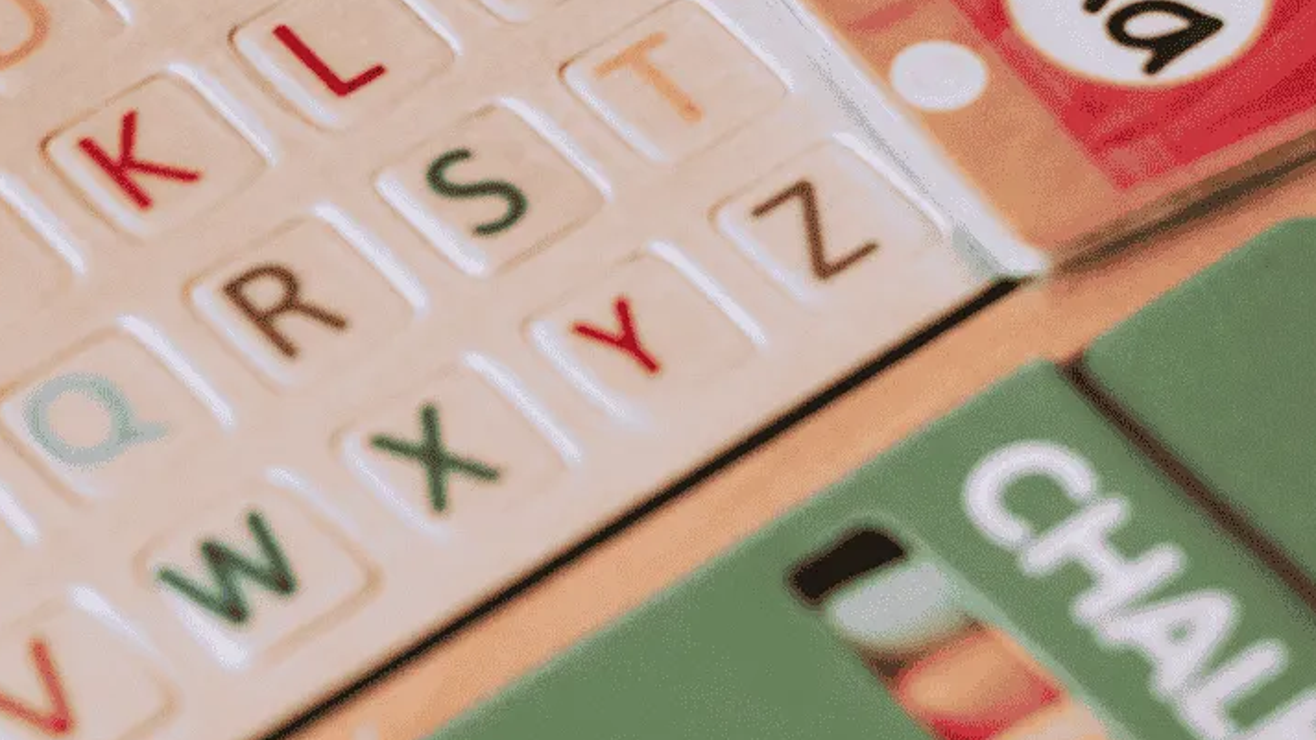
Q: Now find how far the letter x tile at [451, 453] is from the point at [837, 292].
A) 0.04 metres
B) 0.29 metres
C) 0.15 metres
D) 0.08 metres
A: A
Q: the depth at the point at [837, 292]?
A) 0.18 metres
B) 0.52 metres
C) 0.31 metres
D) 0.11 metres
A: C
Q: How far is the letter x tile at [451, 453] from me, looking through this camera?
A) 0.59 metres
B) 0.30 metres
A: B
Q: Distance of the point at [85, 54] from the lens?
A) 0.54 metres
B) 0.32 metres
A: B
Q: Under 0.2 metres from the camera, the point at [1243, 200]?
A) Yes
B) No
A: B
